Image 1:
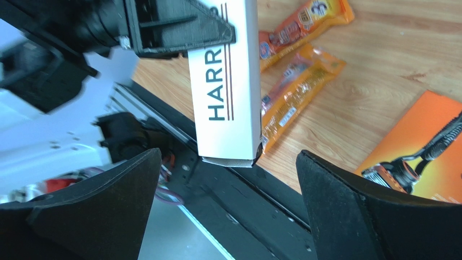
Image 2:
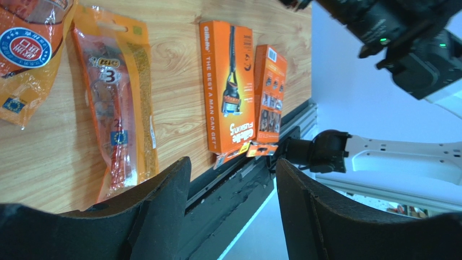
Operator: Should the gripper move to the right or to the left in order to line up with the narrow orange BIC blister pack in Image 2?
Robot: Left.
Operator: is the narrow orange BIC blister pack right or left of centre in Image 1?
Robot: Right.
